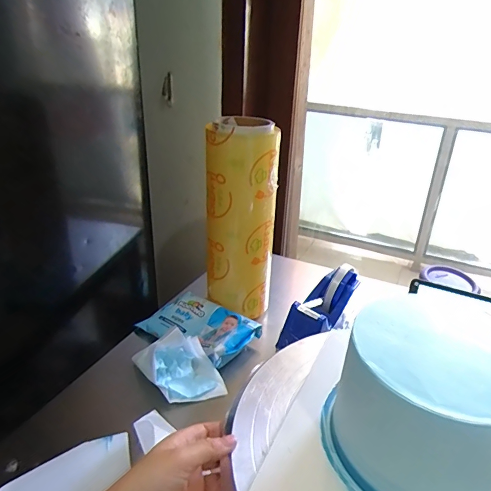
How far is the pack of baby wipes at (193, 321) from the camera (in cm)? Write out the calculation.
Endpoints: (135, 325), (262, 333)
Physical size ≈ 19.4 cm
Size in the image = √((262 - 135)² + (333 - 325)²) = 127 px
Focal length ≈ 400 px
Depth = focal length × physical size / size in the image = 400 × 19.4 / 127 = 61.1 cm
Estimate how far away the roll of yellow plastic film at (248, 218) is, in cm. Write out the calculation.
Endpoints: (246, 116), (246, 317)
Physical size ≈ 31.5 cm
Size in the image = 317 - 116 = 201 px
Depth = focal length × physical size / size in the image = 400 × 31.5 / 201 = 62.7 cm
